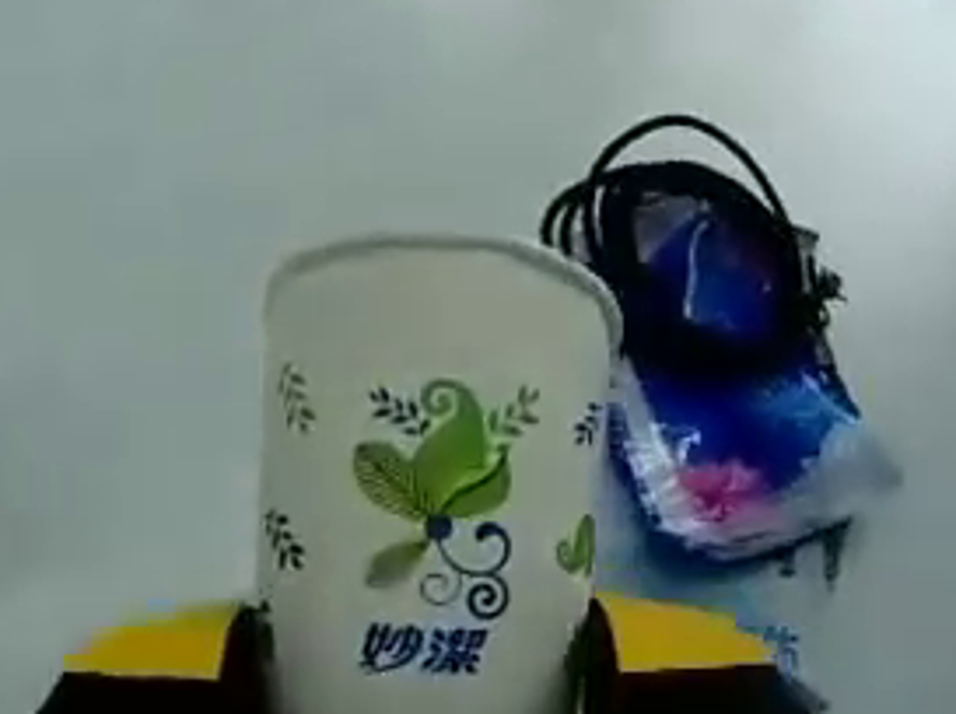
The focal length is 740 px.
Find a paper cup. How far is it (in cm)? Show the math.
Pixel: (435, 362)
Edge pixels: (264, 492), (593, 503)
Size in the image = √((593 − 264)² + (503 − 492)²) = 329 px
Real size ≈ 5.1 cm
Depth = focal length × real size ÷ size in the image = 740 × 5.1 ÷ 329 = 11.5 cm
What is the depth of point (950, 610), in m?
0.212
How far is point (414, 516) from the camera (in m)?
0.098
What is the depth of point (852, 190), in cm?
38.9
